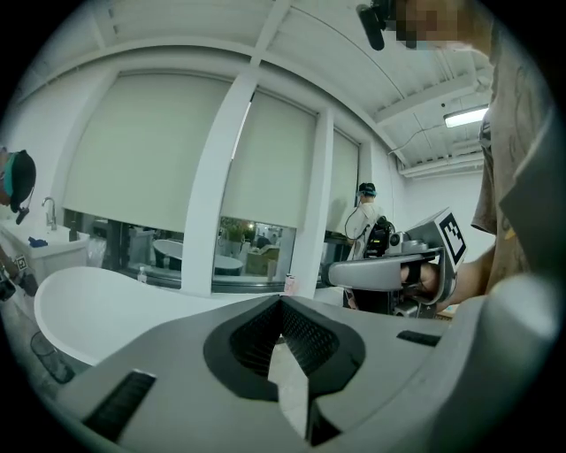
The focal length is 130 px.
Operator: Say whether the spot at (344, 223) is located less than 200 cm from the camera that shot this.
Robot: Yes
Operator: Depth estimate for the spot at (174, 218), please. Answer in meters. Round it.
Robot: 0.82 m
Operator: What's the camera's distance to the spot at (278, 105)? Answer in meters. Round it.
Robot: 1.15 m
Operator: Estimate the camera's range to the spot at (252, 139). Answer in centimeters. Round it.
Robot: 106 cm
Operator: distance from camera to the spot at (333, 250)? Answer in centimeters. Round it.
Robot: 180 cm
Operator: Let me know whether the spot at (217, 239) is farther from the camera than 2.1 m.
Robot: No
